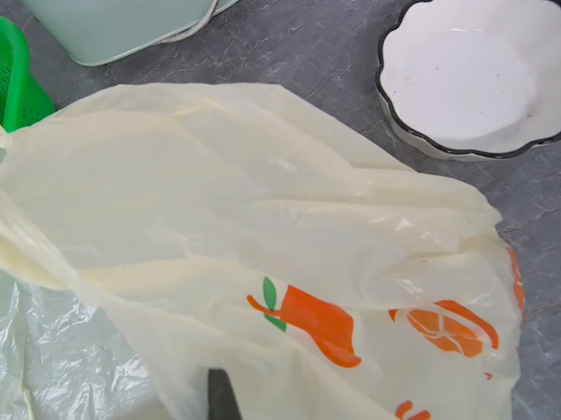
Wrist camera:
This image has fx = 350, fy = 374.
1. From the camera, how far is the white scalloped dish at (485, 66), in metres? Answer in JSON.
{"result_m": 0.330}
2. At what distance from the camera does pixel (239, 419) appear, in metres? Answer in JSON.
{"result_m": 0.076}
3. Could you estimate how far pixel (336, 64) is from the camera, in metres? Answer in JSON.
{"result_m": 0.352}
